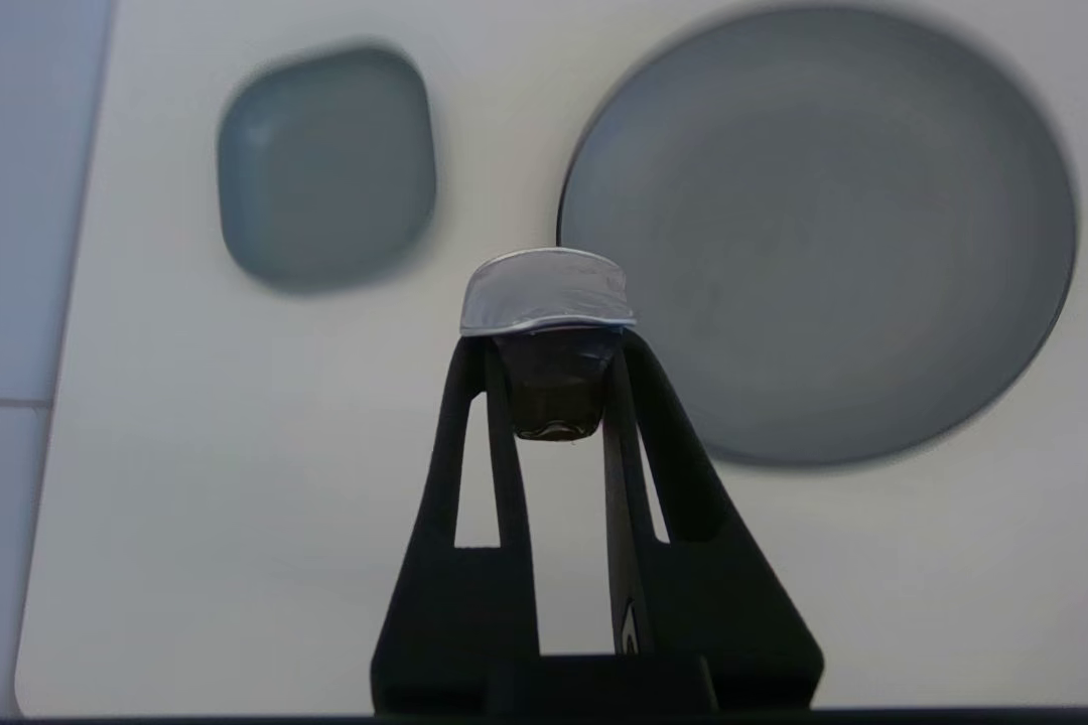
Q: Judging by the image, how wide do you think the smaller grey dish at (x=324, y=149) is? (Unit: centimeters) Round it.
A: 13 cm
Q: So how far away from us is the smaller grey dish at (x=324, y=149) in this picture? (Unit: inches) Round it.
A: 15 in
